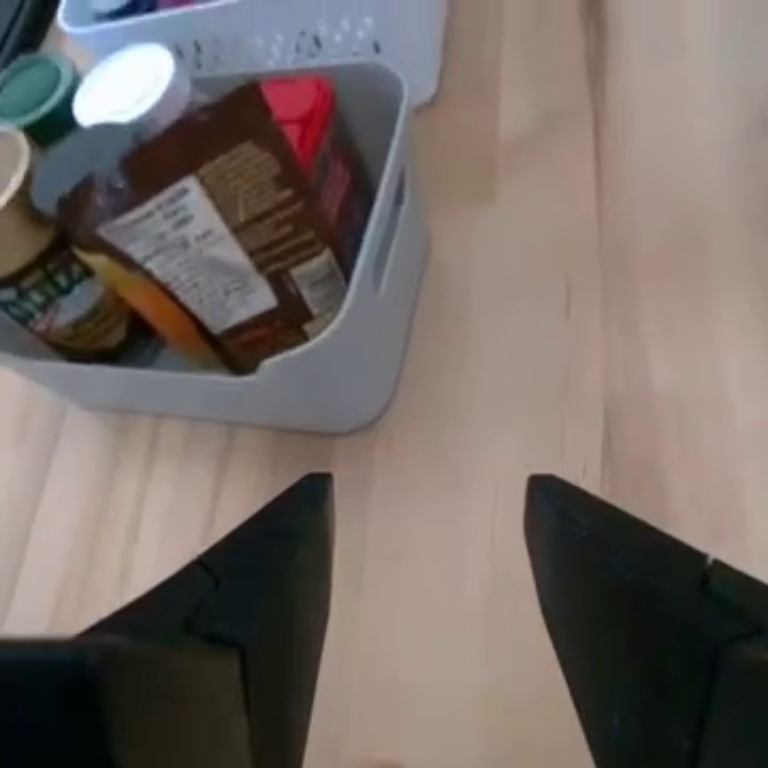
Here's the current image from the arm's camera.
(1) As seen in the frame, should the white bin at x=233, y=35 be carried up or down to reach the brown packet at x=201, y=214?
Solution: down
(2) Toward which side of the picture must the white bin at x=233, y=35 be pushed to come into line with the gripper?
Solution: right
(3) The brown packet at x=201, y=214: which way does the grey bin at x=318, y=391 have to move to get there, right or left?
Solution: left
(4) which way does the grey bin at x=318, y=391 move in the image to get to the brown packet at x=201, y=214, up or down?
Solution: up
